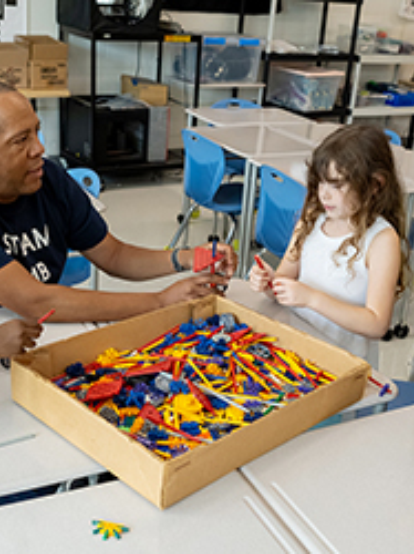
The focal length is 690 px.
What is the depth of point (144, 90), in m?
5.344
